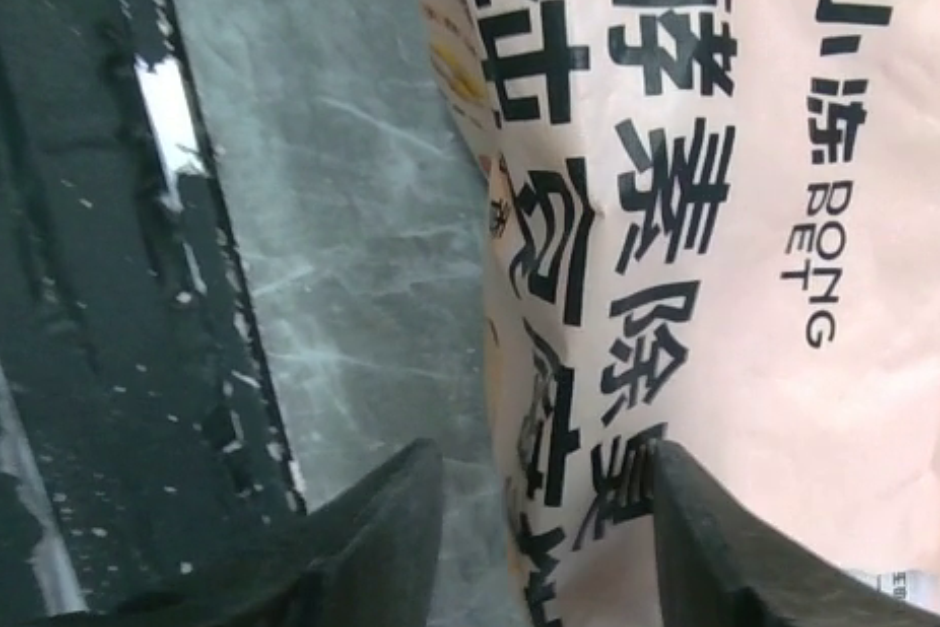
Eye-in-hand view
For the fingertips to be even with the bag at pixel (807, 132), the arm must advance 3.3 cm.
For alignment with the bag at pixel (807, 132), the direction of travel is right.
